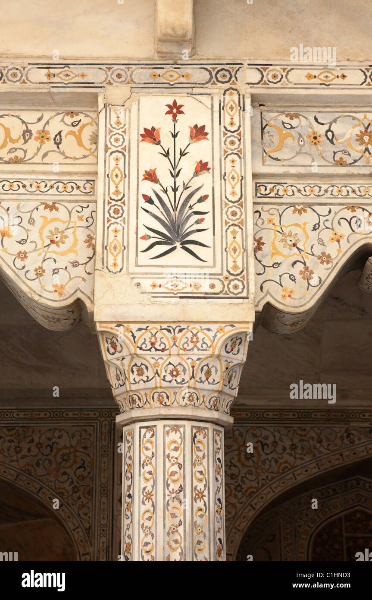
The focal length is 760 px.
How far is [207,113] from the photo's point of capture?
328 centimetres

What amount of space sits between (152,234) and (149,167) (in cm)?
30

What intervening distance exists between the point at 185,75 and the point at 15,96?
0.74 m

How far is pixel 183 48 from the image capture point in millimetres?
3348

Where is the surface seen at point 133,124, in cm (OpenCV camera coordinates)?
(-22, -75, 326)

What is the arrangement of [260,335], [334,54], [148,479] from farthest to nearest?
[260,335] > [334,54] > [148,479]

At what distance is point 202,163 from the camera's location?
10.5ft

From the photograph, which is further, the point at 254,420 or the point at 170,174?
the point at 254,420

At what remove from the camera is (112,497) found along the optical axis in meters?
5.07

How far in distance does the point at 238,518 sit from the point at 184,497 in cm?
233

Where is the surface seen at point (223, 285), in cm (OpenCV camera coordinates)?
(15, -6, 304)

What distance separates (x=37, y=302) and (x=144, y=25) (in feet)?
4.44

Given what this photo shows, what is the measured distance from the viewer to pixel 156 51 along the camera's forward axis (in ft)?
11.0

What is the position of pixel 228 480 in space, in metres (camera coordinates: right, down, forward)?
(0.29, 1.21, 5.12)

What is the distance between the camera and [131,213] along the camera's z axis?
3.13m

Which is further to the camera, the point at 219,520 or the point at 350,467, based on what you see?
the point at 350,467

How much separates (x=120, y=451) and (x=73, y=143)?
180 cm

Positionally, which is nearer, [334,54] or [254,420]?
[334,54]

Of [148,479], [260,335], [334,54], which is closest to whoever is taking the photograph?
[148,479]

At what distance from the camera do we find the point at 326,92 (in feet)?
10.9

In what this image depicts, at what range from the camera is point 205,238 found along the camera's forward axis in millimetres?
3111

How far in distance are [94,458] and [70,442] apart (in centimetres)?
20

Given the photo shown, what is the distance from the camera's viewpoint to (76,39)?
11.1 ft
